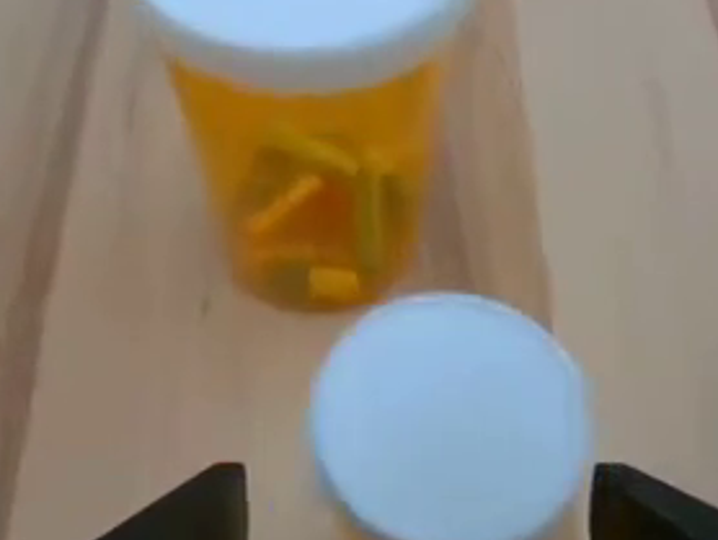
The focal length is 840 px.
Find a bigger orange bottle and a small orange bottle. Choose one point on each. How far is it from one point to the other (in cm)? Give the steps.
Bigger orange bottle: at (298, 37), depth ≈ 9.6 cm
Small orange bottle: at (448, 448), depth ≈ 7.7 cm
Difference across the image ≈ 4.7 cm
Depth difference = 9.6 − 7.7 = 1.9 cm
Straight-line distance = √(difference across the image² + depth difference²) = √(4.7² + 1.9²) = 5.1 cm
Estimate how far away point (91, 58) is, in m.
0.186
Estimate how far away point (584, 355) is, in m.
0.151
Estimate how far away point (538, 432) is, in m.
0.077
